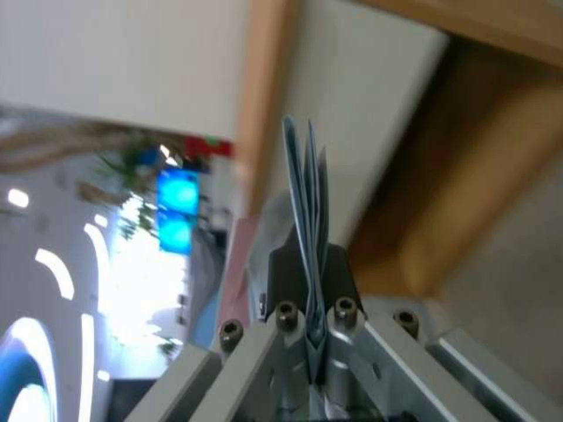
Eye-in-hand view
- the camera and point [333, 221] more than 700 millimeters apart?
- No
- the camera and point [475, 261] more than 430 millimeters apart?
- Yes
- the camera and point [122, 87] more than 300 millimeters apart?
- Yes
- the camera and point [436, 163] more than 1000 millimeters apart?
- No
